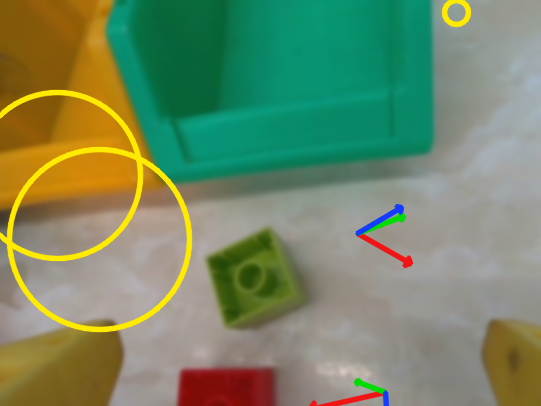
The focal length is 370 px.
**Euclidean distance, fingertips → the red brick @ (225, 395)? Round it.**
From the end effector fingertips to the red brick @ (225, 395) it is 7 centimeters.

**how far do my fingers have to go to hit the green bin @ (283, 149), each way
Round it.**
The arm brings its fingertips to the green bin @ (283, 149) by translating the gripper 1 centimeter left, 2 centimeters up and 8 centimeters forward.

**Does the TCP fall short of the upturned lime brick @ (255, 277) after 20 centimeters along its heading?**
no

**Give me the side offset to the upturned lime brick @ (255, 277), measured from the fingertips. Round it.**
For the fingers to line up with the upturned lime brick @ (255, 277), the hand should shift 2 centimeters left.

